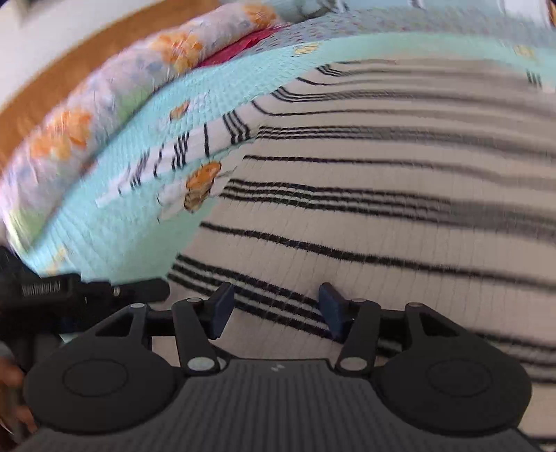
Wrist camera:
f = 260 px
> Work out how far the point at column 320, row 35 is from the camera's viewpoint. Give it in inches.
27.0
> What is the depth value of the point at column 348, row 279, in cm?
14.5
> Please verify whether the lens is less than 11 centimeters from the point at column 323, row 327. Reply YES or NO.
NO
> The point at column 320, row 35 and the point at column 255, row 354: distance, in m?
0.916
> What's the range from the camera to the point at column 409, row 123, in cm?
21.4
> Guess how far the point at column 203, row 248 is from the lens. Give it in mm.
204
